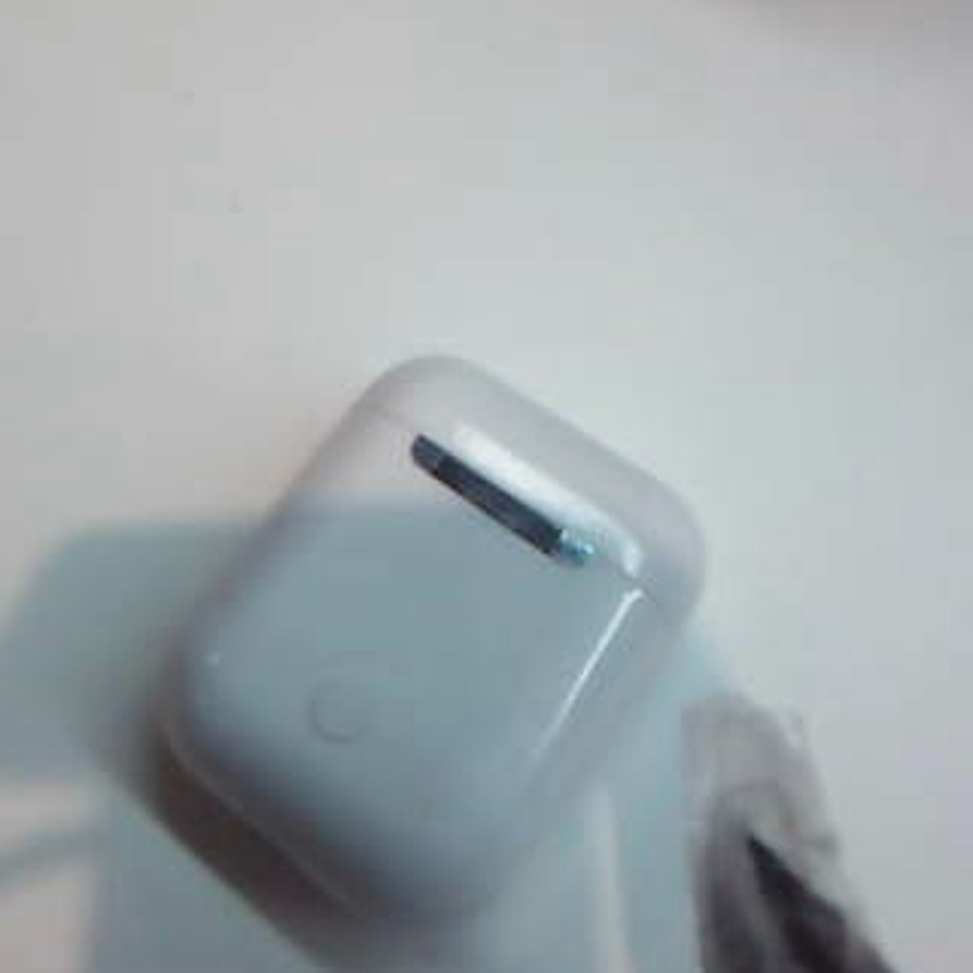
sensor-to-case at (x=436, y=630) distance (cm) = 13.9
